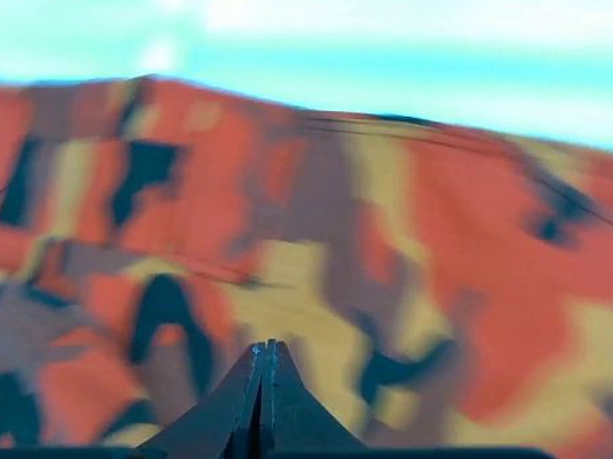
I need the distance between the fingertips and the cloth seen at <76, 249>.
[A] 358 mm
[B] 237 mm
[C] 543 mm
[B] 237 mm
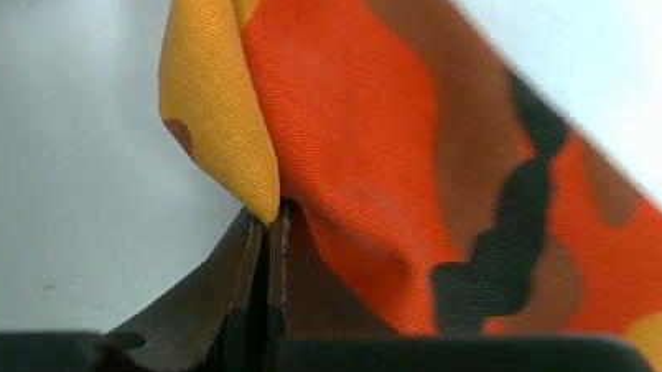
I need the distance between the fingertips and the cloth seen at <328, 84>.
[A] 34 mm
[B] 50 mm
[A] 34 mm
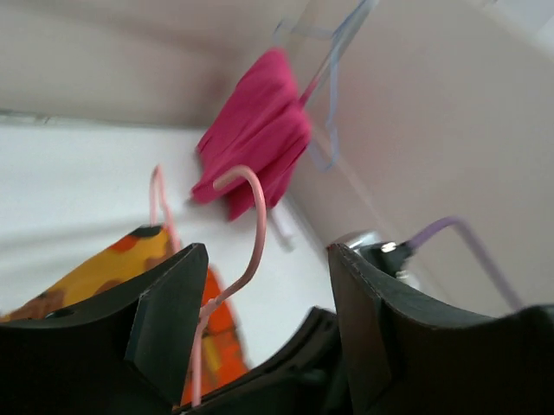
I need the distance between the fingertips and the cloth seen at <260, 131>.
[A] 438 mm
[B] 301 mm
[A] 438 mm
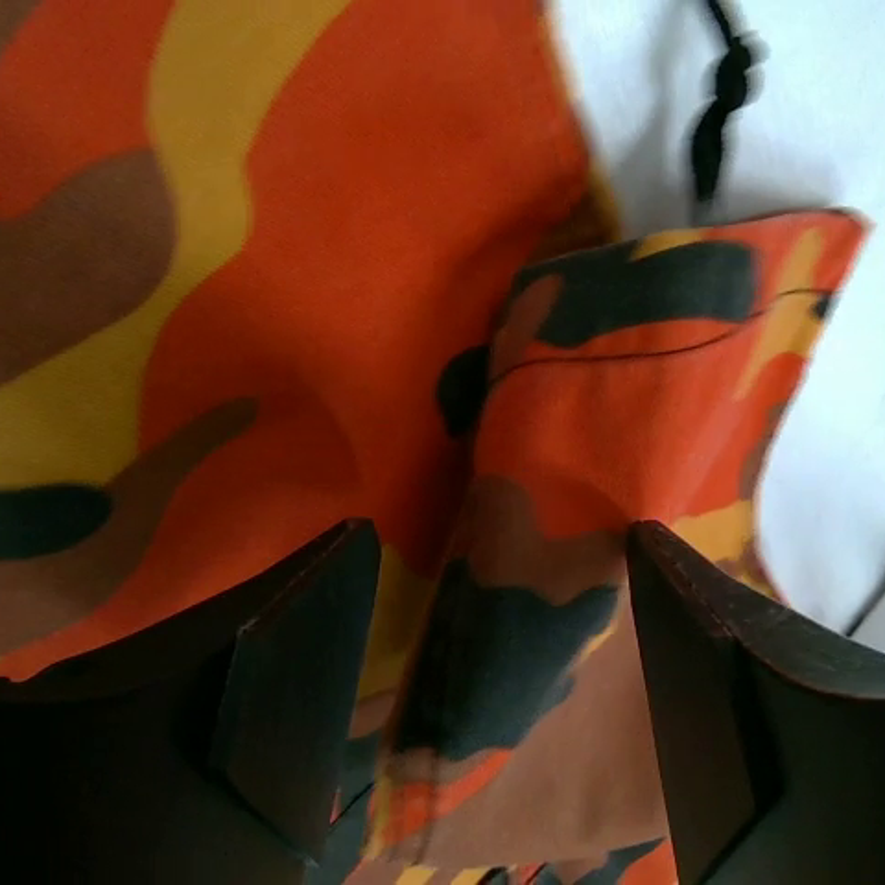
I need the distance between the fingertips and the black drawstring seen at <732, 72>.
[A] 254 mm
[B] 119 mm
[B] 119 mm
